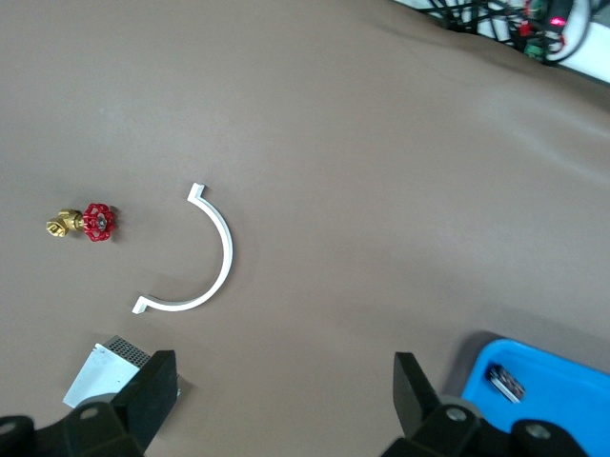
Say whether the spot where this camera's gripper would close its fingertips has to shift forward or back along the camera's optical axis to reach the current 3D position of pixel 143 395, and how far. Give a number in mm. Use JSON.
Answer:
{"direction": "back", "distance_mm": 44}

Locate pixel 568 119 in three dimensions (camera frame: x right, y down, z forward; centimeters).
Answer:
(35.6, -15.5, 50.0)

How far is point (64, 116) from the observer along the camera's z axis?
1.641 ft

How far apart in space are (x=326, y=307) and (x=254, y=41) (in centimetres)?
37.6

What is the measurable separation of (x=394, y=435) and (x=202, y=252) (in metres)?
0.386

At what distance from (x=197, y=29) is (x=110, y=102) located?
0.155 m

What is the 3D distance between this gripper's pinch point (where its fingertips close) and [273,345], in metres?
0.379

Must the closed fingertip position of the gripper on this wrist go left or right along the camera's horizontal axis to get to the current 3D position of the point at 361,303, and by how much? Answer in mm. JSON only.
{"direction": "right", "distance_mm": 86}

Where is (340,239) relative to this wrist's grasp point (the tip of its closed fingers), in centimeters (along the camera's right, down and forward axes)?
(5.6, -5.3, 35.1)

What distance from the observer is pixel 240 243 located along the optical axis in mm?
516

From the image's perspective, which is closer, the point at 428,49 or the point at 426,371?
the point at 428,49

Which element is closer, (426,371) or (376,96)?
(376,96)

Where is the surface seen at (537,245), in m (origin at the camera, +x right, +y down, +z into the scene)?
(0.322, 0.018, 0.515)

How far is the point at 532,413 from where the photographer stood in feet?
1.748

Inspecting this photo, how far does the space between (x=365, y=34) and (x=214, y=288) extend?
15.63 inches

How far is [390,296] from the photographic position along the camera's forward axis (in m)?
0.522

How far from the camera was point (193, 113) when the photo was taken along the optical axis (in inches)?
19.68

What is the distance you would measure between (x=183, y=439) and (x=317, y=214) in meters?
0.386

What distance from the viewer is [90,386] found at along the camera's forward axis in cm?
49.5

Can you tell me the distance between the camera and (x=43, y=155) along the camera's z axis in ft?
1.657

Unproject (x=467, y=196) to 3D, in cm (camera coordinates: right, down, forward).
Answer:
(22.1, -5.0, 50.9)

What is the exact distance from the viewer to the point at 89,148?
1.654 feet

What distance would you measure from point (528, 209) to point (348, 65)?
1.047 ft

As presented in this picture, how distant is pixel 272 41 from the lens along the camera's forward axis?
492 mm
